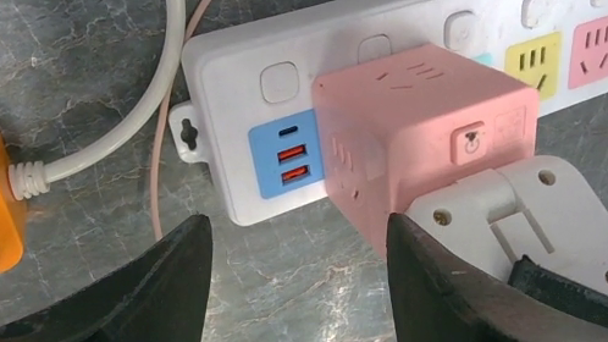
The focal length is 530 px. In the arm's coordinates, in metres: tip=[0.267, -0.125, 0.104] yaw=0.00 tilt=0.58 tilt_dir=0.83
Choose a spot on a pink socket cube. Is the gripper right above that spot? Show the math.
Pink socket cube: pixel (426, 116)
Where the gripper would land: (229, 135)
Gap right in the image ≈ 0.051 m
Gap up in the image ≈ 0.019 m
Image right, in the arm's axes = (cos(yaw), sin(yaw)) = (cos(0.00), sin(0.00)) = (1.000, 0.000)
Image up, in the arm's axes = (-sin(yaw), cos(yaw)) = (0.000, 1.000)
Move = gap right × image right + gap up × image up = 0.051 × (1.000, 0.000) + 0.019 × (0.000, 1.000) = (0.051, 0.019) m
Goal = tip + move = (0.267, -0.125) + (0.051, 0.019) = (0.318, -0.106) m
Length of the move = √(0.051² + 0.019²) = 0.054 m
Lined up (within 0.02 m)? 0.054 ≥ 0.02, so no
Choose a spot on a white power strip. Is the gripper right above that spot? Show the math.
White power strip: pixel (591, 12)
Where the gripper would land: (229, 135)
Gap right in the image ≈ 0.182 m
Gap up in the image ≈ 0.032 m
Image right, in the arm's axes = (cos(yaw), sin(yaw)) = (cos(0.00), sin(0.00)) = (1.000, 0.000)
Image up, in the arm's axes = (-sin(yaw), cos(yaw)) = (0.000, 1.000)
Move = gap right × image right + gap up × image up = 0.182 × (1.000, 0.000) + 0.032 × (0.000, 1.000) = (0.182, 0.032) m
Goal = tip + move = (0.267, -0.125) + (0.182, 0.032) = (0.449, -0.093) m
Length of the move = √(0.182² + 0.032²) = 0.185 m
Lined up (within 0.02 m)? 0.185 ≥ 0.02, so no
